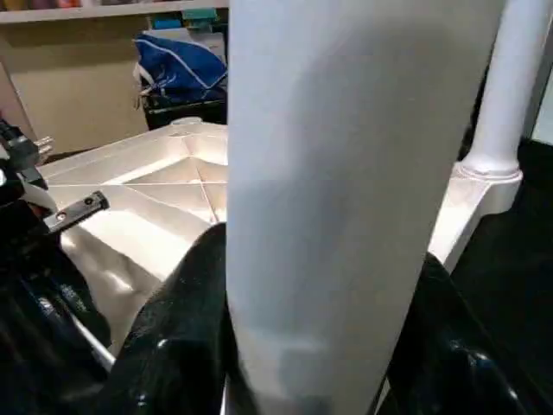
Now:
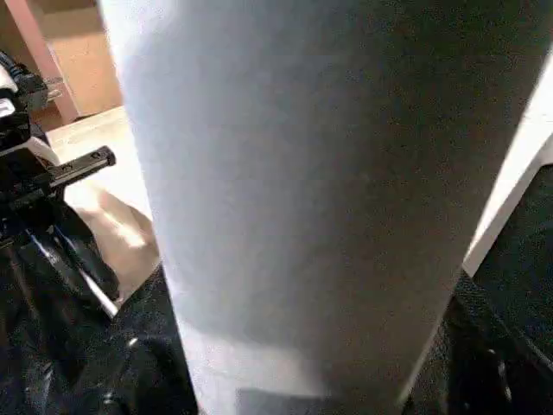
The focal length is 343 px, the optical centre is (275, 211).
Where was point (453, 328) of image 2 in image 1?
on the gripper
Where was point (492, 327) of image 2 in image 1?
on the gripper
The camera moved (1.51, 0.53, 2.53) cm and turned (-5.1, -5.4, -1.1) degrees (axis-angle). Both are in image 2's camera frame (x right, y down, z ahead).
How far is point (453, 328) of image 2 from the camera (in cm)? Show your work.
In image 1: it moves with the camera, so can't triangulate
Depth ≈ 6.9 cm
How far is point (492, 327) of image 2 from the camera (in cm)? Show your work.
In image 1: it moves with the camera, so can't triangulate
Depth ≈ 6.6 cm
